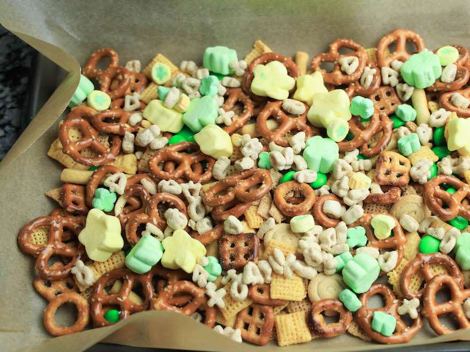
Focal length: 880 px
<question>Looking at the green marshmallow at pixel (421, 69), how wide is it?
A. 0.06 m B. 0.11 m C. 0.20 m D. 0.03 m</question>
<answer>D.</answer>
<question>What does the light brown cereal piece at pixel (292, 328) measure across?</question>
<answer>0.02 m</answer>
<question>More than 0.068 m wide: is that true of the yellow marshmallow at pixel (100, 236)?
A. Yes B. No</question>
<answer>B.</answer>
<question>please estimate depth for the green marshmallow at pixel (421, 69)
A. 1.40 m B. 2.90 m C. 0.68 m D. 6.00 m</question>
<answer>C.</answer>
